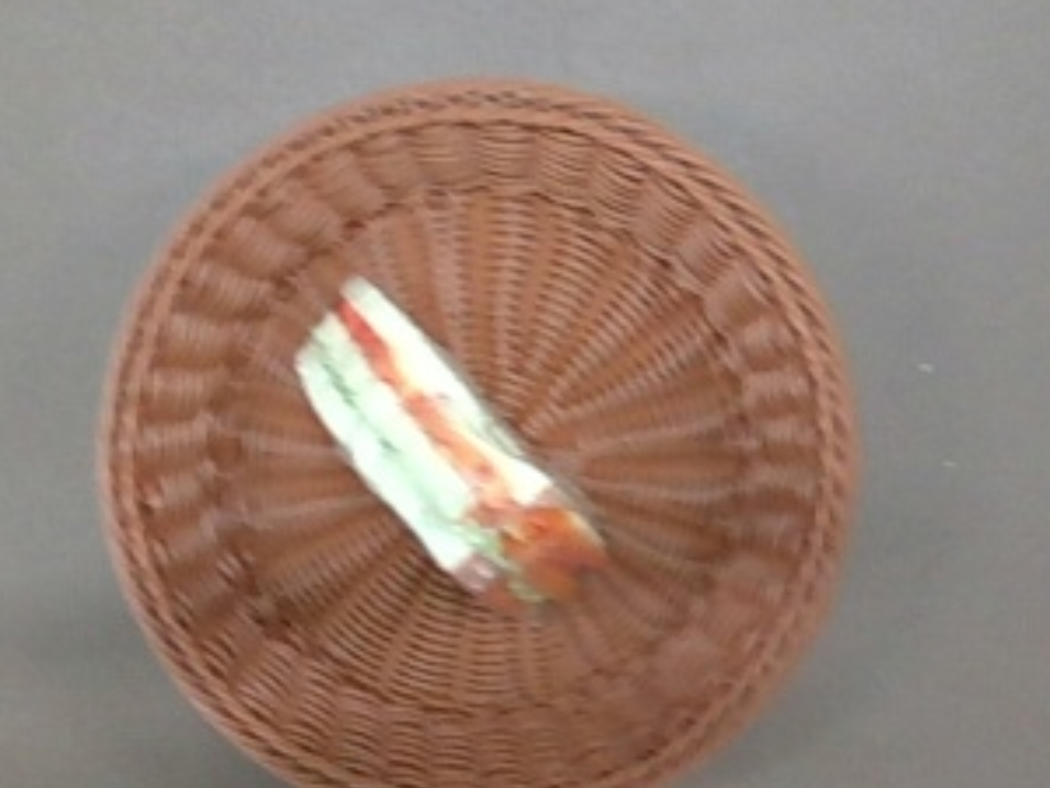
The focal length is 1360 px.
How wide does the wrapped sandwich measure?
Approximately 0.049 metres
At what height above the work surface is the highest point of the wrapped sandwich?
Approximately 0.126 metres
